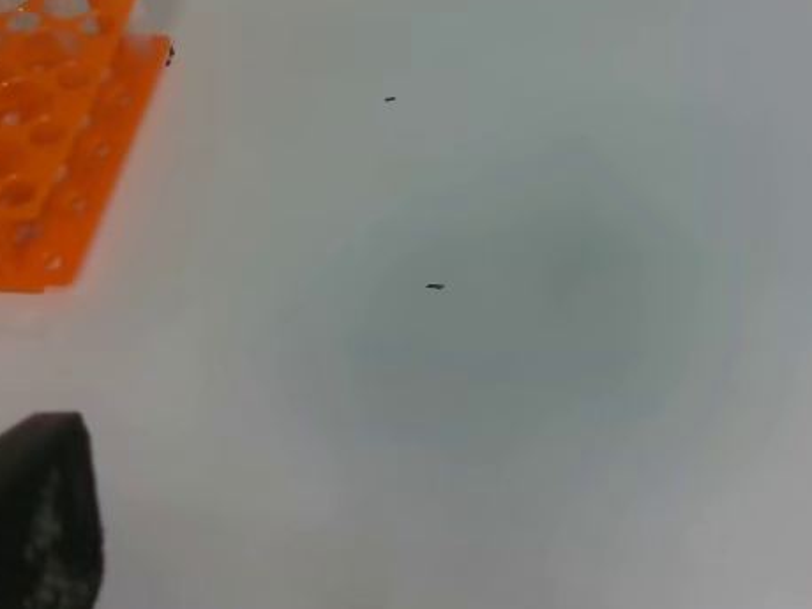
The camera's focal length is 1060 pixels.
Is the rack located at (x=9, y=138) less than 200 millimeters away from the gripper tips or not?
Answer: No.
